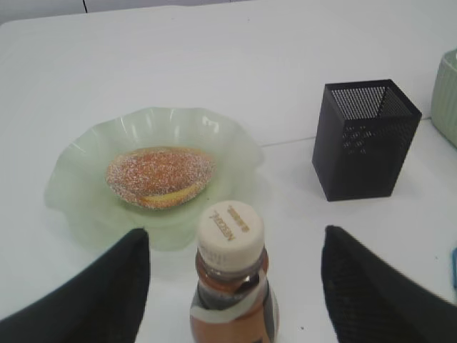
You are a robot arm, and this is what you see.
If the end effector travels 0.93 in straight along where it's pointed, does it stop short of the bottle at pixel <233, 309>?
Yes.

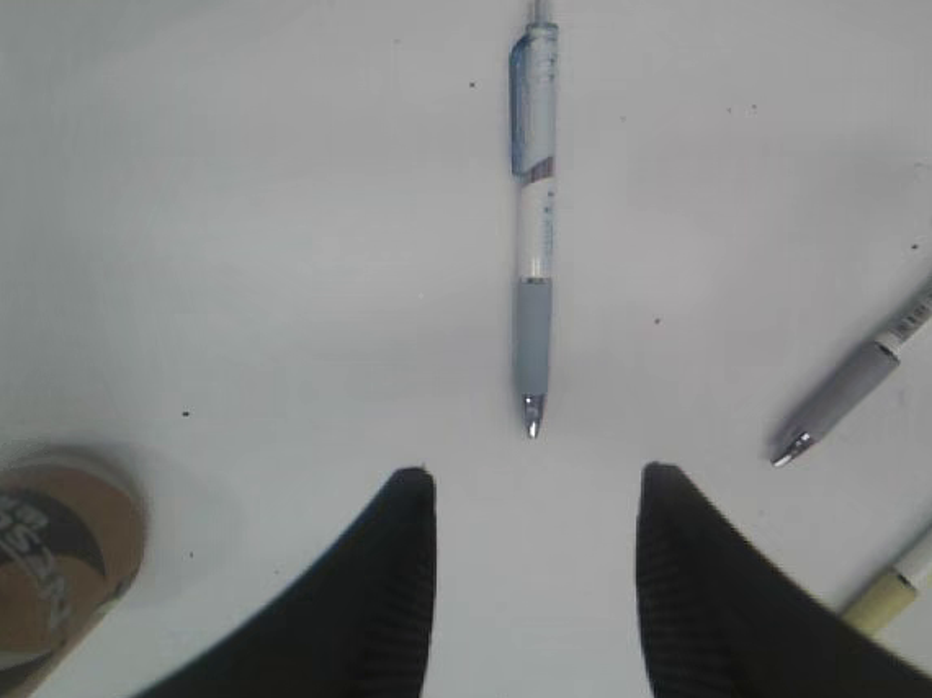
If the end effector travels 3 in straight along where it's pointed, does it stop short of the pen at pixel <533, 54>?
Yes.

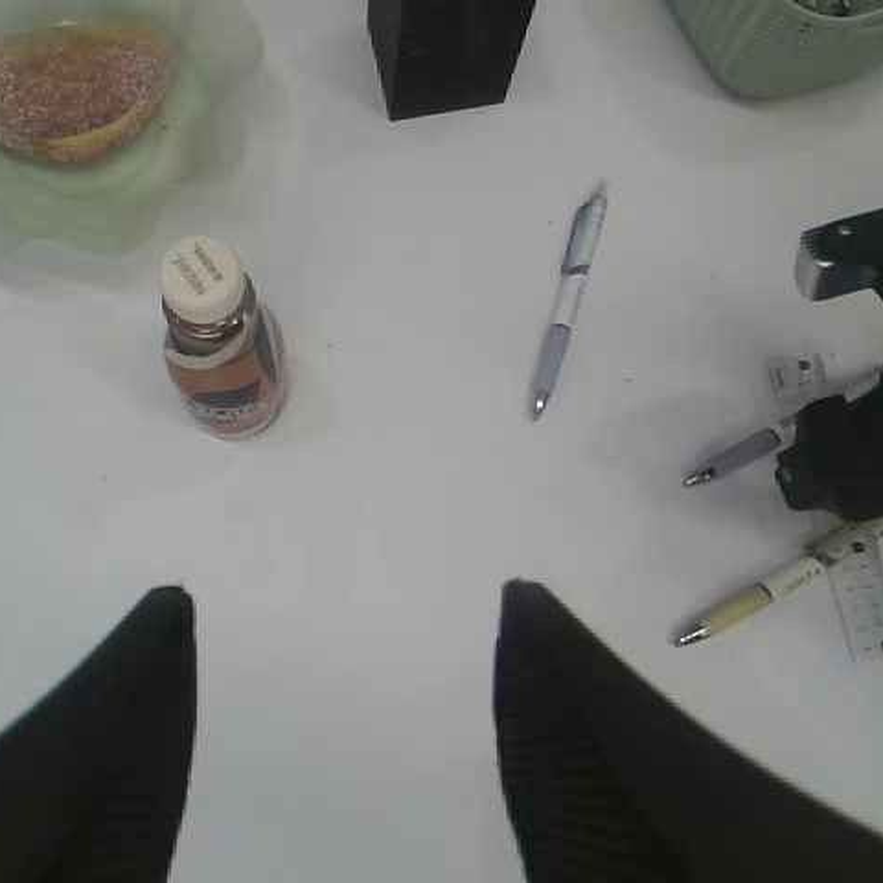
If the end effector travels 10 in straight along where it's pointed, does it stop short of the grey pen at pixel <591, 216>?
Yes.

